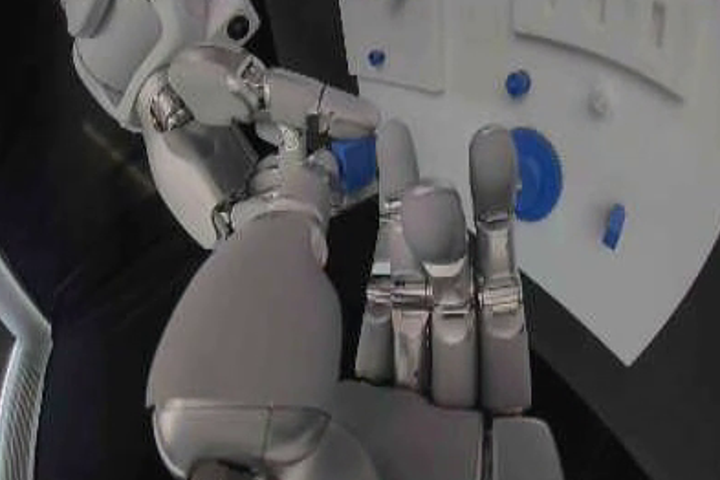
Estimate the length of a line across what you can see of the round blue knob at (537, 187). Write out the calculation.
Real span ≈ 5.2 cm
Edge pixels: (535, 131), (539, 219)
Apparent span = √((539 − 535)² + (219 − 131)²) = 88 px
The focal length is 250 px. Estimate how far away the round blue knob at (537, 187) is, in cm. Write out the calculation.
Distance from the camera = focal length × real span / apparent span = 250 × 5.2 / 88 = 14.8 cm
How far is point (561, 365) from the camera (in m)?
0.188
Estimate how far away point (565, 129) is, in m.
0.123
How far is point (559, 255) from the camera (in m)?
0.160
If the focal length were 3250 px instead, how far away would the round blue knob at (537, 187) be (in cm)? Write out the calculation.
Distance from the camera = focal length × real span / apparent span = 3250 × 5.2 / 88 = 192.0 cm
